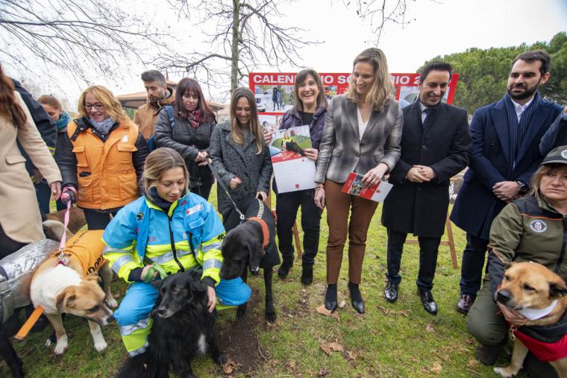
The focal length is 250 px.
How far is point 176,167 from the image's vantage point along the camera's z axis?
2.24 m

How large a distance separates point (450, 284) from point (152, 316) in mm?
3869

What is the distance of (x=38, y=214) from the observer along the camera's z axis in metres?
2.45

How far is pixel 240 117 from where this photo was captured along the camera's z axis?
3086 millimetres

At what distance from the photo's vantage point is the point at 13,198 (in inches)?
87.0

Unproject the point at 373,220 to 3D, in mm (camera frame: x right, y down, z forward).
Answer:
(2452, 855, 6949)

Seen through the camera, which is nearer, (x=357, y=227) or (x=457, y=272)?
(x=357, y=227)

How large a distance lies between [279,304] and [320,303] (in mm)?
509

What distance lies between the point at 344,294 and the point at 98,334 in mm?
2729

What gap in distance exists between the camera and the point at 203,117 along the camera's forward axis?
3471mm

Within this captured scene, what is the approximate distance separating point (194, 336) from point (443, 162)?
2.87 m

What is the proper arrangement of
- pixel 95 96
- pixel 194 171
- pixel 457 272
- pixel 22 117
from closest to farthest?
pixel 22 117 < pixel 95 96 < pixel 194 171 < pixel 457 272

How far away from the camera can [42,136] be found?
2766 mm

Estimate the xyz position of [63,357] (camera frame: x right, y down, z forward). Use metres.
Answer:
(-2.04, 1.56, 2.36)

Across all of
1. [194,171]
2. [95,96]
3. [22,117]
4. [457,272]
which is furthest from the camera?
[457,272]

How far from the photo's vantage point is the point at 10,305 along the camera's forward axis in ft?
6.64

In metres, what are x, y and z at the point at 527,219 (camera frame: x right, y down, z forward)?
(2.09, 0.26, 2.18)

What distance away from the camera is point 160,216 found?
2.27 metres

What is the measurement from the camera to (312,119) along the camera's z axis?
3211 millimetres

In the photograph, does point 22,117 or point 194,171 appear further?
point 194,171

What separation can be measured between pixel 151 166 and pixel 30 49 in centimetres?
649

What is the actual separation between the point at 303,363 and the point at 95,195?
111 inches
